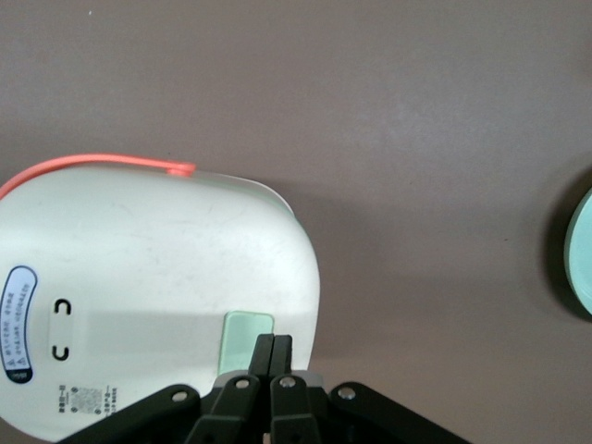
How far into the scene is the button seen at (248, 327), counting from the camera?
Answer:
186 mm
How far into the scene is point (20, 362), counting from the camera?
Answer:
180 mm
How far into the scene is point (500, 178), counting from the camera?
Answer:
371 mm
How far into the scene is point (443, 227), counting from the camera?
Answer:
376 mm
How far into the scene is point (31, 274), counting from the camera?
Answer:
173 mm
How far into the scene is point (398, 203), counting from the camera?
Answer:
368 mm
